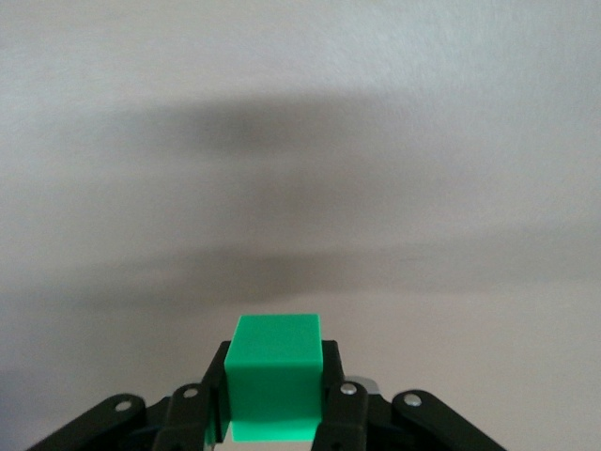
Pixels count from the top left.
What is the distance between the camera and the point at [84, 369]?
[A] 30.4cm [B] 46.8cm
[A]
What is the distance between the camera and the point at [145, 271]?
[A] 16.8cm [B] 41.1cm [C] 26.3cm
[C]
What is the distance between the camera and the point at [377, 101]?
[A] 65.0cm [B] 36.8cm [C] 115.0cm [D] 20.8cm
[D]
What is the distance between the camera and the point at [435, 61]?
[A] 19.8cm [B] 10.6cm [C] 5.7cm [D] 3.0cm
[A]
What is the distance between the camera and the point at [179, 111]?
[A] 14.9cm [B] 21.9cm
[B]
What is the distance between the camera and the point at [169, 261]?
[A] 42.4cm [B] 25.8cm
[B]
